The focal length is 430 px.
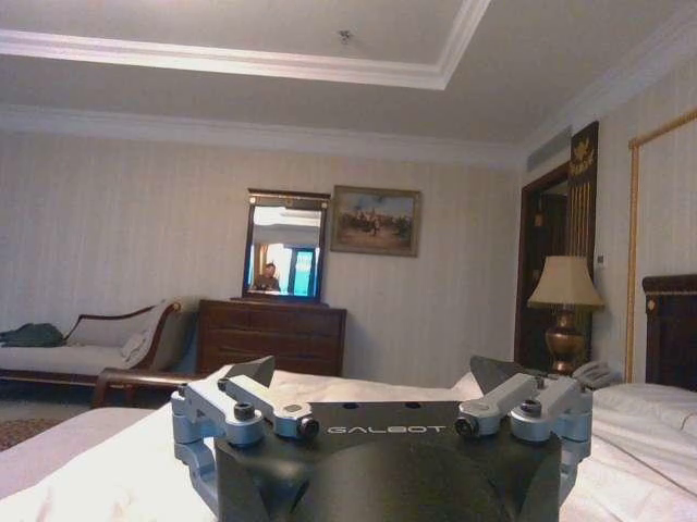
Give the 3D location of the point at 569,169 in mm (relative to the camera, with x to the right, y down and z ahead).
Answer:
(1562, -693, 3049)

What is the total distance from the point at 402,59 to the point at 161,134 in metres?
2.28

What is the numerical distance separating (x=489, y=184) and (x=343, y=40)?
1921 millimetres

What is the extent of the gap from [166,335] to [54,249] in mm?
1552

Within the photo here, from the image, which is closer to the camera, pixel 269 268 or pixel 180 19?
pixel 180 19

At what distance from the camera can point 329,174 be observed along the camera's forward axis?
12.712 feet

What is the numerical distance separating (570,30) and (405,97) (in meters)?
1.16

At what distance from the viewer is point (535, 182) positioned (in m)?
3.57

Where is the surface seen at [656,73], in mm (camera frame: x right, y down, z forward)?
(1630, -1028, 2272)

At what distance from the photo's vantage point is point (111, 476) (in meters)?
0.79

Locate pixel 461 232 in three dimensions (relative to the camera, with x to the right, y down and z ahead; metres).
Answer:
(1.003, -0.306, 3.879)

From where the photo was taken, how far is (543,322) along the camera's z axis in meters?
3.53

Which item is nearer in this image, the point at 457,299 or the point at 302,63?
the point at 302,63

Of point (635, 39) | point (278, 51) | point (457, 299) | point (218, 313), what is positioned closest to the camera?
point (635, 39)

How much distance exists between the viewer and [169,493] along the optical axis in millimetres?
751

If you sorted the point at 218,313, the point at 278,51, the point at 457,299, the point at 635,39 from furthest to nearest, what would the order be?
the point at 457,299 > the point at 218,313 > the point at 278,51 > the point at 635,39

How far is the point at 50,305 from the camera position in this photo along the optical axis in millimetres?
3693

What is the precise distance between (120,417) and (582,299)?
7.826 feet

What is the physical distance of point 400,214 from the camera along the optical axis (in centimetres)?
386.6

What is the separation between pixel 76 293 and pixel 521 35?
3.89m

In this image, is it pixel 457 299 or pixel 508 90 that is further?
pixel 457 299

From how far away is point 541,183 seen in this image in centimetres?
349.2

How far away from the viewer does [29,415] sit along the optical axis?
2826mm
